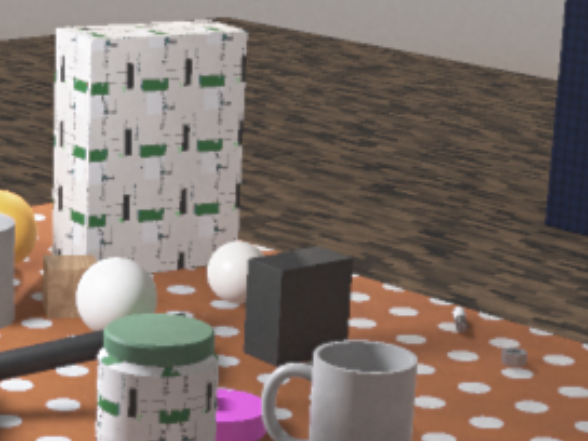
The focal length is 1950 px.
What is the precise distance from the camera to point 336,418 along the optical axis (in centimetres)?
132.7

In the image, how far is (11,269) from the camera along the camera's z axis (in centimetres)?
167.7

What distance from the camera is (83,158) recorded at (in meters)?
1.806

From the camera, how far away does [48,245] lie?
6.381 ft

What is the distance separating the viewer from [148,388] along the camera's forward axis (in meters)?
1.277

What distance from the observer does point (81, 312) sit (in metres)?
1.648
